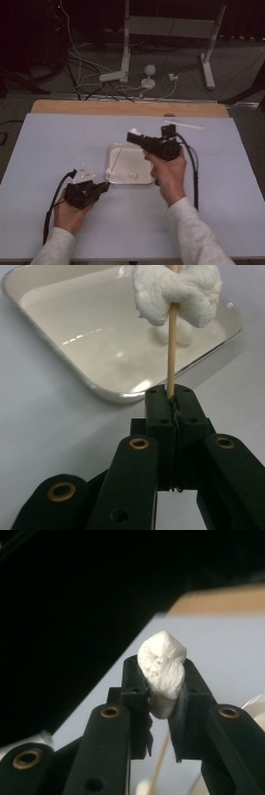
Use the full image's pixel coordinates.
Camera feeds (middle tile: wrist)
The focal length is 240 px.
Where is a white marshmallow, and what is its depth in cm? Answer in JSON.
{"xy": [178, 290], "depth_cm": 10.2}
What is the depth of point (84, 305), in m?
0.200
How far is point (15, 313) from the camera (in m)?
0.183
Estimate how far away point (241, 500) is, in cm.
5.2
